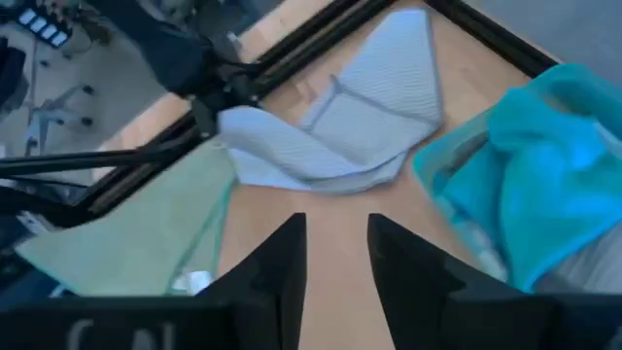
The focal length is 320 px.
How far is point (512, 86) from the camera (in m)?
0.383
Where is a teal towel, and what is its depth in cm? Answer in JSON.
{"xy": [536, 186], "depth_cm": 27.8}
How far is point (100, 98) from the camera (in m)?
2.494
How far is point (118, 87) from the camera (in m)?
2.451
